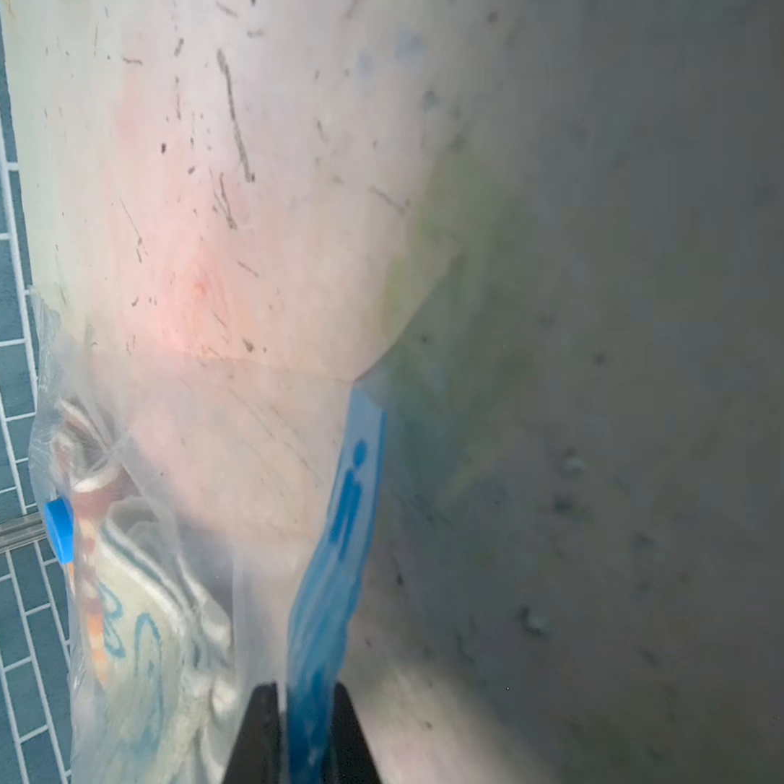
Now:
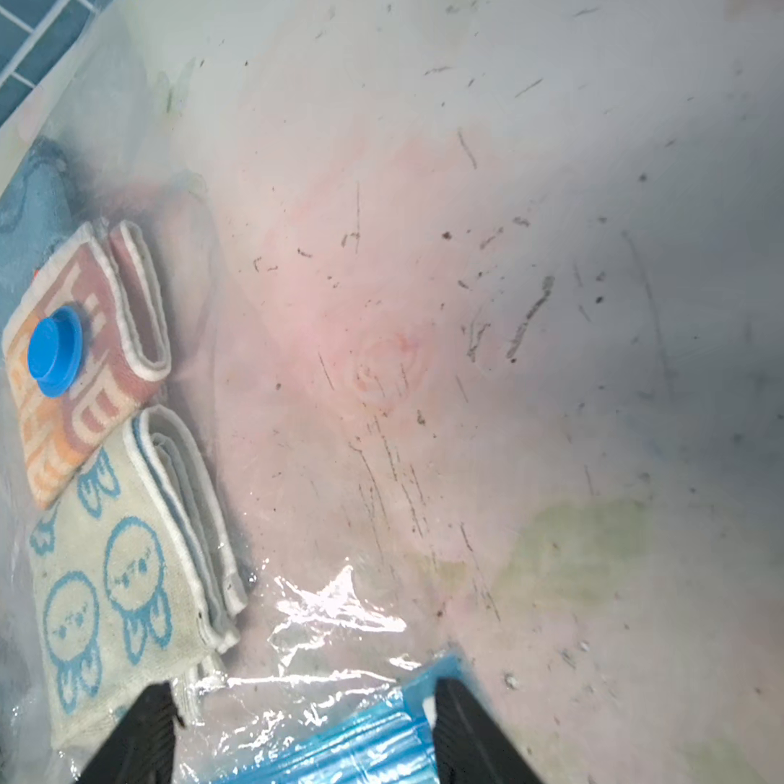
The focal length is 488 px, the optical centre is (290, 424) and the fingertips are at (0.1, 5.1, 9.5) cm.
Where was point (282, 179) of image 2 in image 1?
[103, 259]
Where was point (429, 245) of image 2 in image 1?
[163, 173]
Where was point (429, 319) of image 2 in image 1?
[198, 237]
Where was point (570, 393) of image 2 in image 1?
[304, 128]
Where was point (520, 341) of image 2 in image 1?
[244, 151]
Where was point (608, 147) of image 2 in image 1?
out of view
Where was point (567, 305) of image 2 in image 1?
[245, 55]
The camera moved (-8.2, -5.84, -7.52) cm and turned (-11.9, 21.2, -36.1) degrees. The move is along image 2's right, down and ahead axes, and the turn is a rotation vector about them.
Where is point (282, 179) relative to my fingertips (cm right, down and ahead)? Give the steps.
In image 1: (103, 259)
Lens distortion: small
Corrected for the turn = (103, 259) rotated by (11.9, -21.2, 36.1) degrees = (56, -88)
Disparity in y = -88 − 179 = -267 px
Pixels from centre = -88 − 424 = -512 px
Depth = (focal length × move down − pixels from centre × move ahead) / disparity = (488 × (-5.84) − (-512) × (-7.52)) / (-267) = (-2849.92 − 3850.24) / (-267) = -6700.16 / (-267) = 25.1 cm
Right of the camera ≈ -0.4 cm
Down from the camera ≈ -11.8 cm
Offset = (right, down, depth) − fingertips = (-0.4, -11.8, 25.1) − (0.1, 5.1, 9.5) = (-0.5, -16.9, 15.6) cm
Would the fingertips close on that exact spot? no
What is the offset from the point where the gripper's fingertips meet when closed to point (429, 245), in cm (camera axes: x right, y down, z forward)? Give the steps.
In image 1: (163, 173)
Lens distortion: small
Corrected for the turn = (163, 173) rotated by (11.9, -21.2, 36.1) degrees = (192, -111)
Disparity in y = -111 − 245 = -356 px
Pixels from centre = -111 − 424 = -535 px
Depth = (focal length × move down − pixels from centre × move ahead) / disparity = (488 × (-5.84) − (-535) × (-7.52)) / (-356) = (-2849.92 − 4023.2) / (-356) = -6873.12 / (-356) = 19.3 cm
Right of the camera ≈ 5.5 cm
Down from the camera ≈ -6.6 cm
Offset = (right, down, depth) − fingertips = (5.5, -6.6, 19.3) − (0.1, 5.1, 9.5) = (5.4, -11.7, 9.8) cm
Would the fingertips close on that exact spot? no
